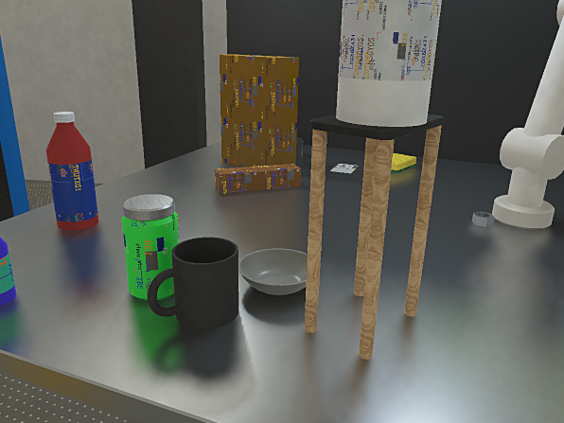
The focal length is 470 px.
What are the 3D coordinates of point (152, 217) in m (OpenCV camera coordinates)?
(-0.149, 0.007, 0.545)

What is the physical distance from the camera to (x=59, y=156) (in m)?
0.75

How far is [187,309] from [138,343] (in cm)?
6.1

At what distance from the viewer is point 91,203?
0.80 meters

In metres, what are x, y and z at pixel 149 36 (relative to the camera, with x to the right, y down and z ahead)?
(-0.731, -0.964, 2.587)

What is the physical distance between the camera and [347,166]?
4.057ft

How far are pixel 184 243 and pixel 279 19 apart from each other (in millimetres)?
1039

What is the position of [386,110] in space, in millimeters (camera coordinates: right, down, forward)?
(93, -90, 417)

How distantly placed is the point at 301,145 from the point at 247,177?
1.103 feet

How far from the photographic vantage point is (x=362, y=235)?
57.5cm

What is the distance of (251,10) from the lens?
1415 millimetres

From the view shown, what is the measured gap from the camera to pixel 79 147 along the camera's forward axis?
75.8cm

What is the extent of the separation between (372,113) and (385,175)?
0.189 ft

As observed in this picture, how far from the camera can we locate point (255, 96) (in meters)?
1.13

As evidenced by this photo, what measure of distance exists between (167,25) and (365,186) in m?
2.31

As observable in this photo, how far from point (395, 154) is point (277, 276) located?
74.0 cm

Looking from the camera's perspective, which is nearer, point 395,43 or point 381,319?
point 395,43

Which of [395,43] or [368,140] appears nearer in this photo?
[395,43]

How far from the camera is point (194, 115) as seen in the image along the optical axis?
2635 millimetres

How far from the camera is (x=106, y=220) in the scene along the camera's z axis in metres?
0.84
